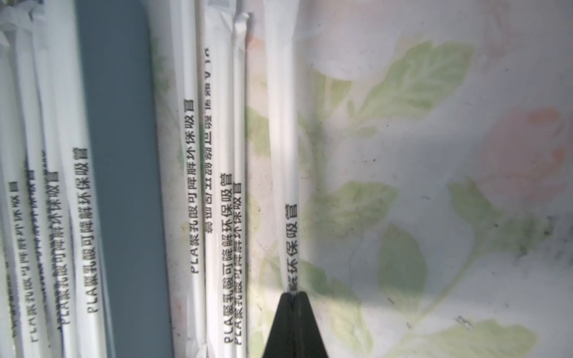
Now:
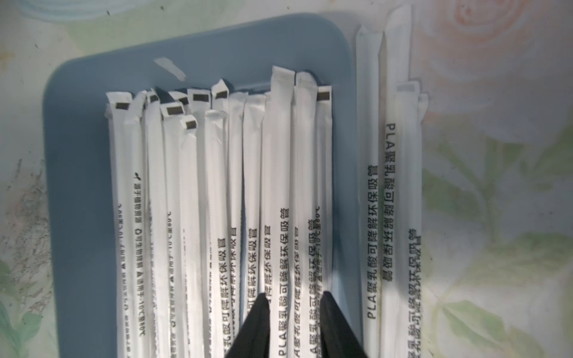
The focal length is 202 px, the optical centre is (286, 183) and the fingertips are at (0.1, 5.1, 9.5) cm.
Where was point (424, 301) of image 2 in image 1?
[252, 255]
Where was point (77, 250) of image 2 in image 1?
out of view
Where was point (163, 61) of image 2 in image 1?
out of view
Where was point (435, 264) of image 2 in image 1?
[263, 215]
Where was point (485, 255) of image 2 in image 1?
[310, 206]
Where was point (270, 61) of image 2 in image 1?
out of view
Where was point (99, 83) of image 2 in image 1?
out of view
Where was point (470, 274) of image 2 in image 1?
[296, 226]
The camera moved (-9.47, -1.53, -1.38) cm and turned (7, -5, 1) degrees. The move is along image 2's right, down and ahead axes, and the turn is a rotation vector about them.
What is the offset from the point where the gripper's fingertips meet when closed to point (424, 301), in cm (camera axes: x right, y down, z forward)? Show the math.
Match in image 1: (252, 255)
Lens distortion: small
With the camera's turn undone = (252, 255) rotated by (-7, 5, -1) degrees = (270, 284)
Shift in x = 270 - 424 = -154 px
Pixels from centre = 270 - 286 = -16 px
Depth = (focal length * move right - pixels from centre * move ahead) / shift = (202 * (-9.47) - (-16) * (-1.38)) / (-154) = (-1912.94 - 22.08) / (-154) = -1935.02 / (-154) = 12.6 cm
Right of the camera ~ 8.7 cm
Down from the camera ~ 7.0 cm
Offset = (right, down, depth) - fingertips = (8.7, 7.0, 12.6) - (0.1, 5.1, 9.5) = (8.6, 1.9, 3.1) cm
Would closing now pinch that exact spot? no
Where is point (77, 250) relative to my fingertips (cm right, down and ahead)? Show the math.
Match in image 1: out of view, so can't triangulate
Depth ~ 13.4 cm
Right of the camera ~ -14.0 cm
Down from the camera ~ 4.1 cm
Offset = (right, down, depth) - fingertips = (-14.0, 4.1, 13.4) - (0.1, 5.1, 9.5) = (-14.1, -1.0, 3.9) cm
Would closing now pinch that exact spot? no
